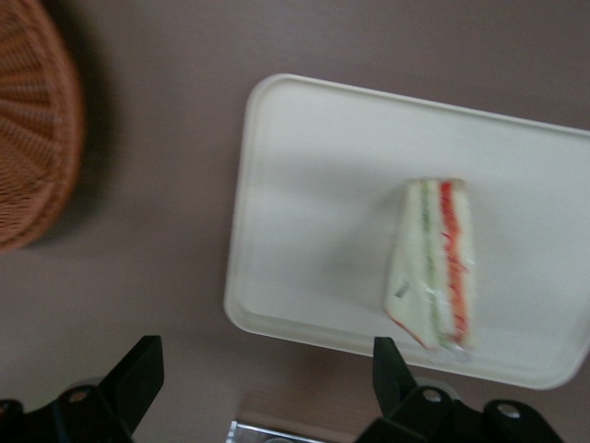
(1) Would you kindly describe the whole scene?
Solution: A white tray with rounded corners rests on a plain brownish-grey surface, holding a wedge-shaped sandwich in clear wrapping with red and green layers. Part of a woven brown basket is visible at the left edge. Two black gripper fingers reach in from the bottom, with a clear, shiny object partly in view between them.
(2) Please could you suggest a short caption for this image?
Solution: Wrapped sandwich on a white tray
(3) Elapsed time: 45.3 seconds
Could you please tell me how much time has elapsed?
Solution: The elapsed time is 45.3 seconds.
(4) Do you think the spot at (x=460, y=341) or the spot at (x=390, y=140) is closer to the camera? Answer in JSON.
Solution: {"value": "spot at (x=460, y=341)"}
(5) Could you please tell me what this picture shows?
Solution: It shows a wrapped sandwich on a white tray, with part of a woven brown basket to the left and black gripper fingers at the bottom edge.
